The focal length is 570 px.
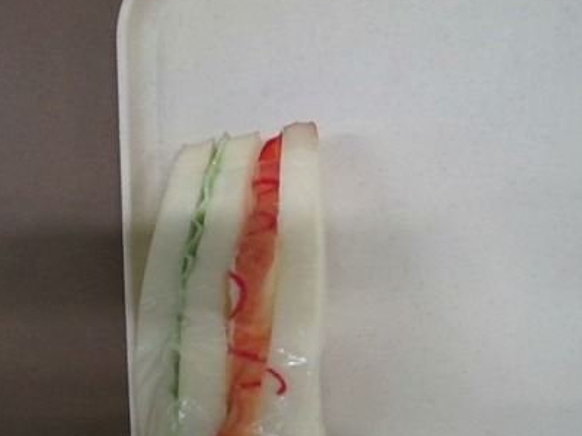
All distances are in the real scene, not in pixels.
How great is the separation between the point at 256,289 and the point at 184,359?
2.7cm

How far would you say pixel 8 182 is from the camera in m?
0.213

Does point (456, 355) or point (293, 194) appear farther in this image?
point (456, 355)

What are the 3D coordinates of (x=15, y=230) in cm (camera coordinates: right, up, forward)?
(-10.4, -0.5, 21.4)

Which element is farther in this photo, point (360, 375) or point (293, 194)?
point (360, 375)

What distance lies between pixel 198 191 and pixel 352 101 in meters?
0.065

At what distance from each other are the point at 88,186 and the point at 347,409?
129 mm

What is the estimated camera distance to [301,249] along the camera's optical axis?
0.533 feet

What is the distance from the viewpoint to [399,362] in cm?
21.0

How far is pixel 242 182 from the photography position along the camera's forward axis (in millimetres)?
180

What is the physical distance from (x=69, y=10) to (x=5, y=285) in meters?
0.105

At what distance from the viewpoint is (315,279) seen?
0.158 meters

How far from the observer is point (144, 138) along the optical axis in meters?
0.207

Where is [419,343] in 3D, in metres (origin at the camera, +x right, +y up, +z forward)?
(0.049, -0.048, 0.209)

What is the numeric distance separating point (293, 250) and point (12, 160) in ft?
0.393

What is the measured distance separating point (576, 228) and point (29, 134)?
20.4 centimetres

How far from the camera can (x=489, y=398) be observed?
21.0 centimetres

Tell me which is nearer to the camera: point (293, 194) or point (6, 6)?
point (293, 194)

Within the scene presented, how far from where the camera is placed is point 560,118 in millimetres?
202

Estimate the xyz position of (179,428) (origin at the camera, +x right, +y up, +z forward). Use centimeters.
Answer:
(-2.6, -5.0, 13.1)

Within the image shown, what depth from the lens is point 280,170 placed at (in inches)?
7.13
